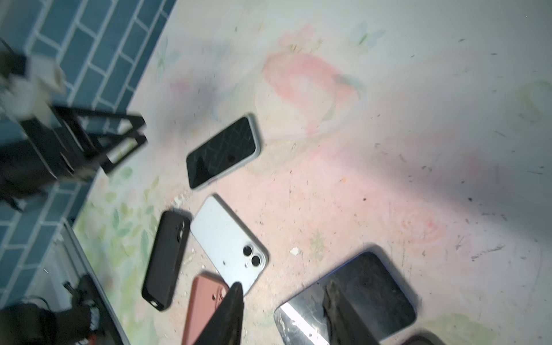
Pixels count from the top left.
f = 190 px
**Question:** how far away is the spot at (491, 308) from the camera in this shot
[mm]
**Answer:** 172mm

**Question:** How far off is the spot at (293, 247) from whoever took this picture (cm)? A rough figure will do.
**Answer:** 26cm

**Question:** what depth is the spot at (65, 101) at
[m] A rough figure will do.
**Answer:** 0.46m

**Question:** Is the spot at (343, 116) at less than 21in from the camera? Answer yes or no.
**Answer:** yes

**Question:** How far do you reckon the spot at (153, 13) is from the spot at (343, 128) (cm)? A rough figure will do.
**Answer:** 62cm

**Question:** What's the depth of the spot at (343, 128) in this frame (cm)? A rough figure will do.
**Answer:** 26cm

